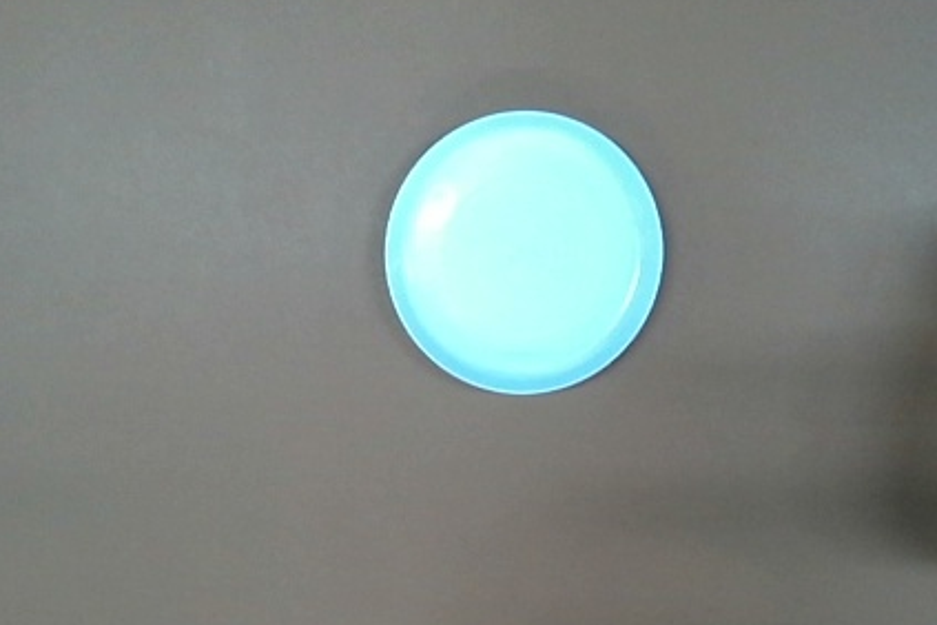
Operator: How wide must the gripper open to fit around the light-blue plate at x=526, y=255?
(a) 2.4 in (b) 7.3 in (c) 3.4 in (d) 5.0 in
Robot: b
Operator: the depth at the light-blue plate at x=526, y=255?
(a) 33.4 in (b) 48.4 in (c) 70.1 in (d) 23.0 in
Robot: d
